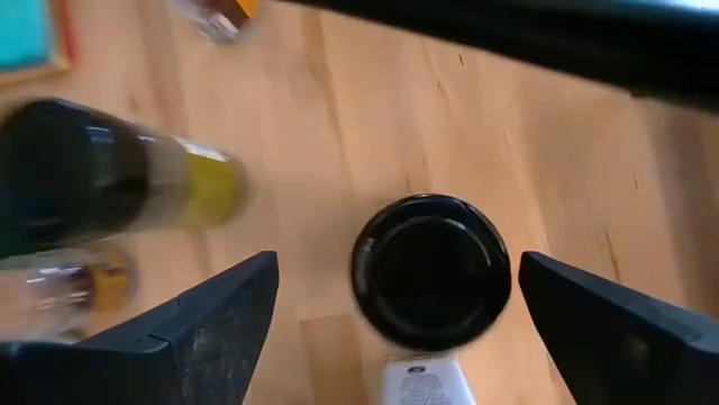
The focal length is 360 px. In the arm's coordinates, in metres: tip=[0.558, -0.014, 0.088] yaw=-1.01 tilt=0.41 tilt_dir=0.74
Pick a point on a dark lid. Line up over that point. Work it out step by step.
Dark lid: pixel (430, 259)
Going straight down, the gripper lands at: (401, 265)
Gap right in the image: about 0.008 m
Gap up in the image: about 0.003 m
Image right, in the arm's axes = (cos(yaw), sin(yaw)) = (cos(-1.01), sin(-1.01)) = (0.532, -0.847)
Image up, in the arm's axes = (-sin(yaw), cos(yaw)) = (0.847, 0.532)
Move = gap right * image right + gap up * image up = 0.008 * (0.532, -0.847) + 0.003 * (0.847, 0.532) = (0.007, -0.005) m
Target = tip + move = (0.558, -0.014) + (0.007, -0.005) = (0.565, -0.019) m
Distance to move = sqrt(0.007^2 + (-0.005)^2) = 0.009 m
Lined up before moving (within 0.02 m)? 0.009 < 0.02, so yes
